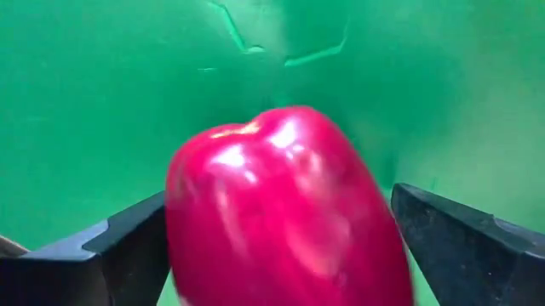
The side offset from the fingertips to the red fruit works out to 0.3 in to the left.
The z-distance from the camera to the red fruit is 2.7 in.
